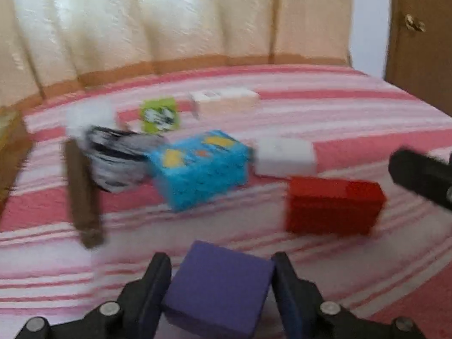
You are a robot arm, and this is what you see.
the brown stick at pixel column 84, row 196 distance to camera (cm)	15.8
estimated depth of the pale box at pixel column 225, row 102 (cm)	29.6
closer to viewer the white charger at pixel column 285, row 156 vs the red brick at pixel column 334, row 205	red brick
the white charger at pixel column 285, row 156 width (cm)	5.0
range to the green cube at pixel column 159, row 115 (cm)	26.8
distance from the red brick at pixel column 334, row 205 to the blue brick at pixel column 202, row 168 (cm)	8.7
